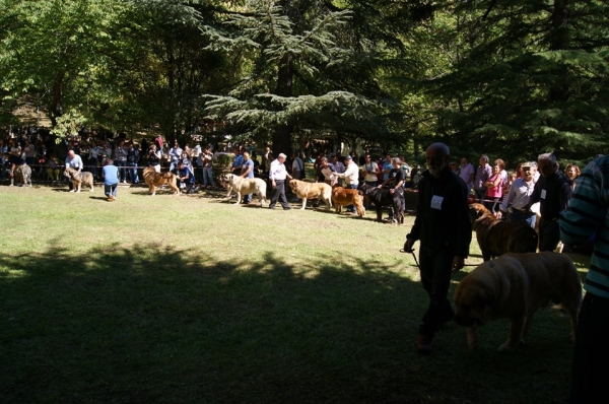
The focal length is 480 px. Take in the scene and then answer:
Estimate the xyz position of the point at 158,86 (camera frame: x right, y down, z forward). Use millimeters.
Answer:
(-7038, -5567, 23000)

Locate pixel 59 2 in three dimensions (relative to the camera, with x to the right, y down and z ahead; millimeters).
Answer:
(-9527, -7752, 18500)

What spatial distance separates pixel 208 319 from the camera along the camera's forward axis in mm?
5680

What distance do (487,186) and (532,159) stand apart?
2814 millimetres

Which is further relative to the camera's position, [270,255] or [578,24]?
[578,24]

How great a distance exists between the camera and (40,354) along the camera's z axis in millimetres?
4609

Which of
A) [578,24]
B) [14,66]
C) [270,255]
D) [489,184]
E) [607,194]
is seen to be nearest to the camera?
[607,194]

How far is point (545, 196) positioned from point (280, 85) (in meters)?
15.1

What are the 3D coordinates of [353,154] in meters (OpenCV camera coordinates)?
(2.49, -2.39, 24.06)

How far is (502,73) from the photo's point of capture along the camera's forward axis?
1431 centimetres

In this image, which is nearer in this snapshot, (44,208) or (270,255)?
(270,255)

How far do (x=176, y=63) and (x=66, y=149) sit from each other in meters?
6.77

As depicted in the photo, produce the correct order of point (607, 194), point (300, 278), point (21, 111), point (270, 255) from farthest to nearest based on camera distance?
point (21, 111)
point (270, 255)
point (300, 278)
point (607, 194)

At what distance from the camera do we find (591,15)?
14.8 meters

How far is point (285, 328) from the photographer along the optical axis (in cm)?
539

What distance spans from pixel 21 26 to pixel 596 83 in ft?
70.9

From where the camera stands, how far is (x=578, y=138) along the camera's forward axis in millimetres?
13000

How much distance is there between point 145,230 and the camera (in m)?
11.1

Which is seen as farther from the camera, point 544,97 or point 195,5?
point 195,5

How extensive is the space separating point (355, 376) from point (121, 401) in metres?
1.97

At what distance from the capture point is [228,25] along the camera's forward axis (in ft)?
64.9

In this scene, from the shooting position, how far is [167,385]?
4.07 m

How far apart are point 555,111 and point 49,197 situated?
16.6 meters
